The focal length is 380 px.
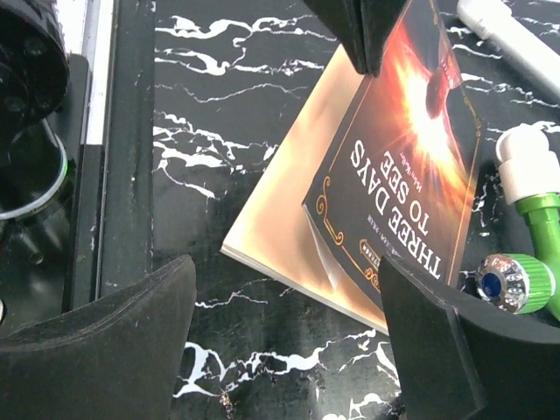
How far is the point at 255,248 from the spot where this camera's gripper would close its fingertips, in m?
0.077

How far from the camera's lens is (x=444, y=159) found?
26.3 centimetres

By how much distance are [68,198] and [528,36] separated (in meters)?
0.423

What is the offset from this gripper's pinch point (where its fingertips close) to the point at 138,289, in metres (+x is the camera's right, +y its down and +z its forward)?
(-0.037, 0.003, -0.042)

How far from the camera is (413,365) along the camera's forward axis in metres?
0.107

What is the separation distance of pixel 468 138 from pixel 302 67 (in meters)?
0.146

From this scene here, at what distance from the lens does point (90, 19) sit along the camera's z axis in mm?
295

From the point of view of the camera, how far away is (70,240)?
212 millimetres

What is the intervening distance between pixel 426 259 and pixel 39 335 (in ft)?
0.685

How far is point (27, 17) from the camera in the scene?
0.119m

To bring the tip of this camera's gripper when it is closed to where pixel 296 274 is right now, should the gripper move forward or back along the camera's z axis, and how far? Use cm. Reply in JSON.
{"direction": "forward", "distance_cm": 7.4}

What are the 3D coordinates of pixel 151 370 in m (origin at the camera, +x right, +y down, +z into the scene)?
(-0.034, 0.043, 0.102)

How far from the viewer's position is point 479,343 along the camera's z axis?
0.226 ft

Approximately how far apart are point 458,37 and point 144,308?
1.357 ft

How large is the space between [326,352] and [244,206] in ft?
0.330

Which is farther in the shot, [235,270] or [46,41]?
[235,270]

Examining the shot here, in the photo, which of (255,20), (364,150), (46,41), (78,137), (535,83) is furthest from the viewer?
(535,83)

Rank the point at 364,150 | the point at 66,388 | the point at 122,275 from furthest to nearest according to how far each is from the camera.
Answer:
1. the point at 122,275
2. the point at 364,150
3. the point at 66,388

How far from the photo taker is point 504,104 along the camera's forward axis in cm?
34.9

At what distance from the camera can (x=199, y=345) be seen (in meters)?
0.200

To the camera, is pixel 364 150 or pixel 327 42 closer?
pixel 364 150

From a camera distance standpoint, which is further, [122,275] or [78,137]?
[78,137]

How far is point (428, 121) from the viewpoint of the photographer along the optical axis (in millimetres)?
251

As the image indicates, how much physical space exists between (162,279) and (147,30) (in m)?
0.255

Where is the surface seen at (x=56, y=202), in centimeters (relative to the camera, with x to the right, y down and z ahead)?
(-12.5, -0.4, 21.5)

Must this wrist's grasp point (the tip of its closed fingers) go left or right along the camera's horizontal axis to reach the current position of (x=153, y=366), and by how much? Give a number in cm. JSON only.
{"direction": "left", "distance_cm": 3.2}

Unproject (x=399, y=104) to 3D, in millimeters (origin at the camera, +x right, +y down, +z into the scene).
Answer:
(71, -62, 222)
